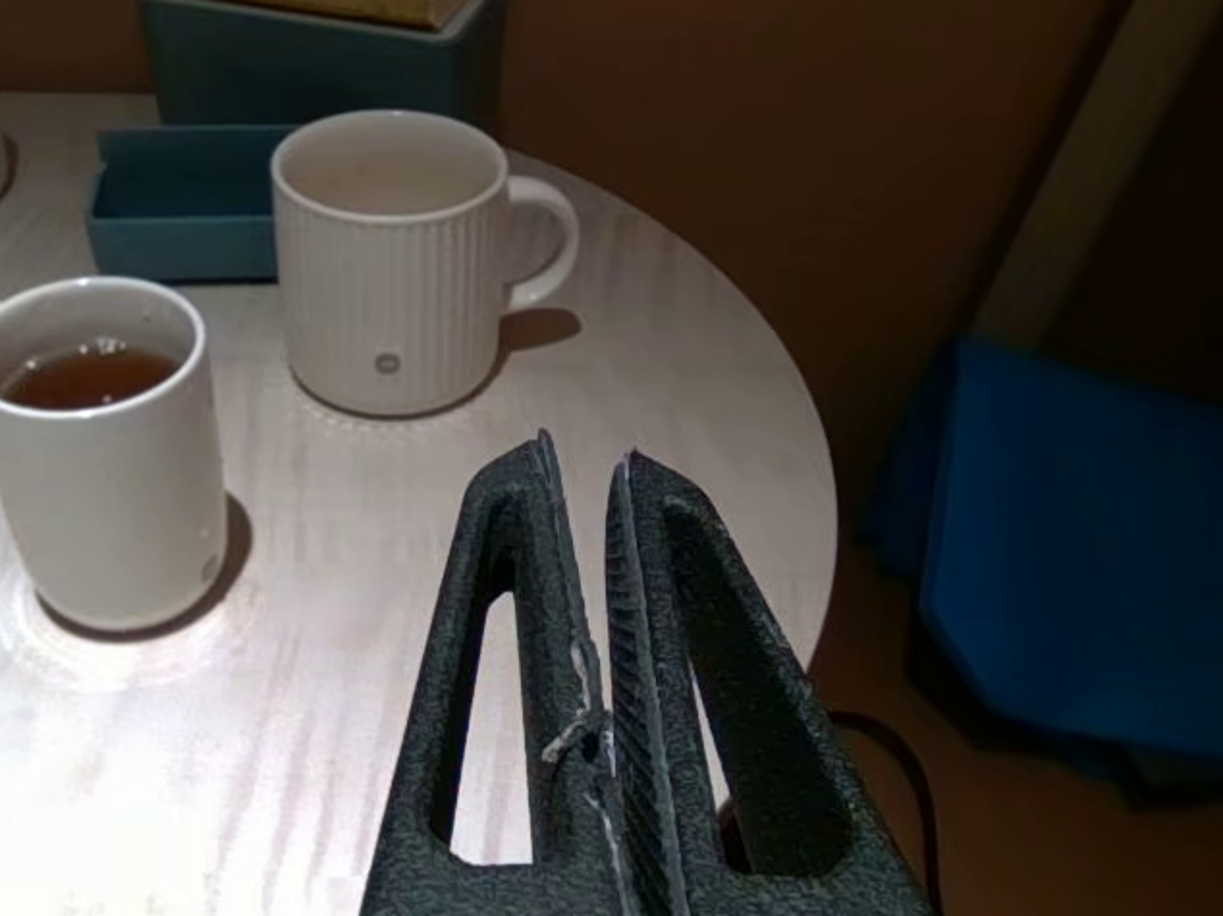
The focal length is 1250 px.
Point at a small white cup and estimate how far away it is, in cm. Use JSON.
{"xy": [105, 469], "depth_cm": 37.5}
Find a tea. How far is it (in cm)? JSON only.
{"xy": [80, 378], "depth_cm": 39.0}
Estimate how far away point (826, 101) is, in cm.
77.8
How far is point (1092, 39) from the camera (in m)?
0.743
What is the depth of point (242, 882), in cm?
36.6
